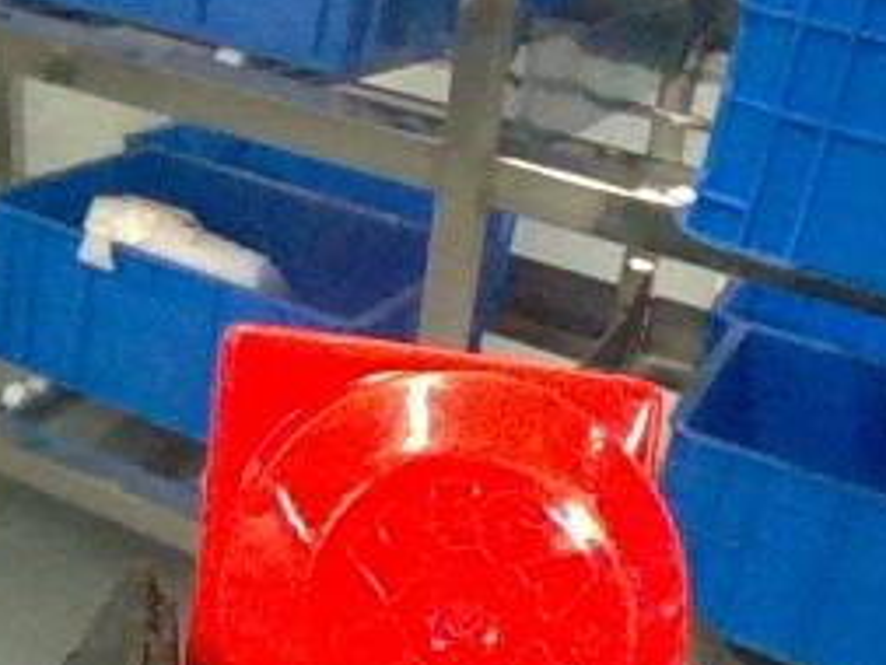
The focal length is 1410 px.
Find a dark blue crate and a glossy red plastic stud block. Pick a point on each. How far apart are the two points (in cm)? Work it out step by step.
Dark blue crate: pixel (131, 337), depth: about 133.2 cm
Glossy red plastic stud block: pixel (439, 575), depth: about 7.9 cm
Gap across the image: about 12.2 cm
Depth gap = 133.2 - 7.9 = 125.3 cm
Straight-line distance = sqrt(gap across the image^2 + depth gap^2) = sqrt(12.2^2 + 125.3^2) = 125.9 cm
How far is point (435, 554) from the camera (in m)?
0.08
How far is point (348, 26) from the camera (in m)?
1.02
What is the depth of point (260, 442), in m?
0.10
